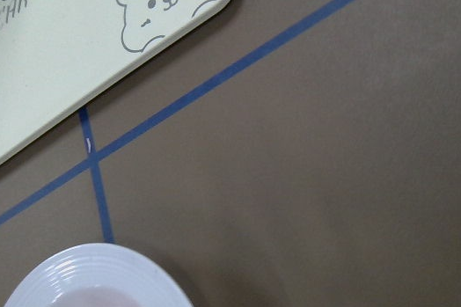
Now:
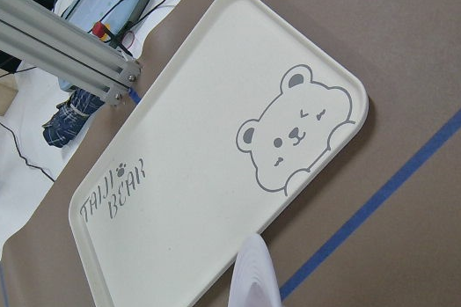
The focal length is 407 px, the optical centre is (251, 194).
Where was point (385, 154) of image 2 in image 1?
[235, 40]
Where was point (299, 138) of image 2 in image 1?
[171, 4]
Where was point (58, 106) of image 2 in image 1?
out of view
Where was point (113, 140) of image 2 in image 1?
out of view
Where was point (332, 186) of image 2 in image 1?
[182, 59]
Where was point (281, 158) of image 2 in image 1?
[148, 20]
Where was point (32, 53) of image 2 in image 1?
out of view
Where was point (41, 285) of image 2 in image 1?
out of view
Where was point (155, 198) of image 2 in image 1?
[28, 31]
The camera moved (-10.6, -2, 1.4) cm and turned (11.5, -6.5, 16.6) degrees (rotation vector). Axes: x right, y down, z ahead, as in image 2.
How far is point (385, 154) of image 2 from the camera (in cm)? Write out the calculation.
Match in image 1: (235, 40)
Lens distortion: small
With the camera's turn undone = (235, 40) rotated by (-11.5, 6.5, -16.6) degrees = (251, 131)
Parallax in x = 251 - 385 = -134 px
Pixels from centre = 251 - 251 = 0 px
Depth = (focal length * move right - pixels from centre * move ahead) / parallax = (407 * (-10.6) - 0 * 1.4) / (-134) = (-4314.2 - 0) / (-134) = -4314.2 / (-134) = 32.2 cm
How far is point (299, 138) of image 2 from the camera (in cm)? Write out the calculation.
Match in image 1: (171, 4)
Lens distortion: small
With the camera's turn undone = (171, 4) rotated by (-11.5, 6.5, -16.6) degrees = (186, 119)
Parallax in x = 186 - 299 = -113 px
Pixels from centre = 186 - 251 = -65 px
Depth = (focal length * move right - pixels from centre * move ahead) / parallax = (407 * (-10.6) - (-65) * 1.4) / (-113) = (-4314.2 - (-91)) / (-113) = -4223.2 / (-113) = 37.4 cm
